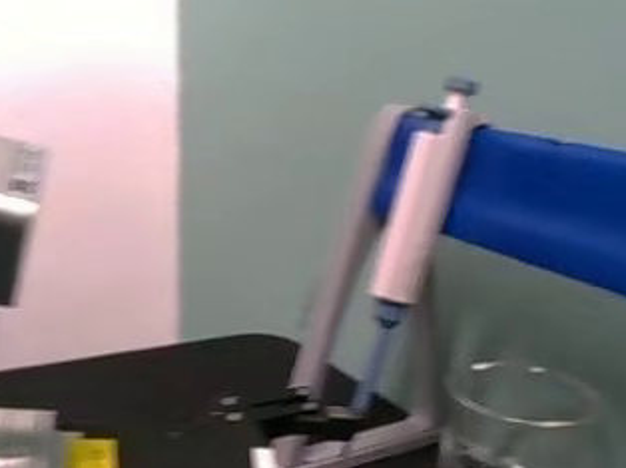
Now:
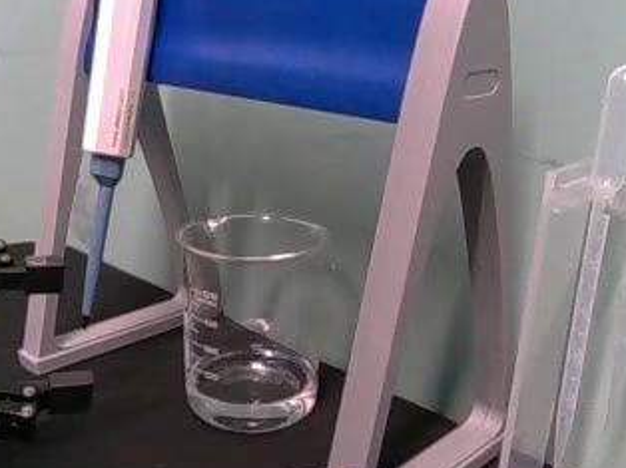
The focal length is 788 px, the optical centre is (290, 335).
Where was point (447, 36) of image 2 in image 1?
out of view
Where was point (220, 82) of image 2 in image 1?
[521, 250]
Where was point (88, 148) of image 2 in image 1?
[375, 291]
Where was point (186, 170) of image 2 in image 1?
[436, 298]
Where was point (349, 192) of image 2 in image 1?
[618, 352]
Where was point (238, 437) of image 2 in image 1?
out of view
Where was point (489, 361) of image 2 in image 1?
out of view
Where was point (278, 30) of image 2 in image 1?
[593, 212]
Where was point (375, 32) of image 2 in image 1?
out of view
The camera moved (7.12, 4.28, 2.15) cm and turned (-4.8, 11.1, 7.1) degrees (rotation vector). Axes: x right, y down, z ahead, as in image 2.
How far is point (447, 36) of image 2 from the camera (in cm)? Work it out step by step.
Same point in image 1: out of view, so can't triangulate
Depth ~ 32.3 cm
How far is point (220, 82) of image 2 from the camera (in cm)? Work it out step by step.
Same point in image 1: (521, 250)
Lens distortion: small
Without the rotation = (521, 250) rotated by (4.8, -11.1, -7.1) degrees = (349, 169)
Disparity in x = 349 - 220 = 129 px
Pixels from centre = 349 - 290 = 59 px
Depth = (focal length * move right - pixels from centre * move ahead) / disparity = (788 * 7.12 - 59 * 2.15) / 129 = (5610.56 - 126.85) / 129 = 5483.71 / 129 = 42.5 cm
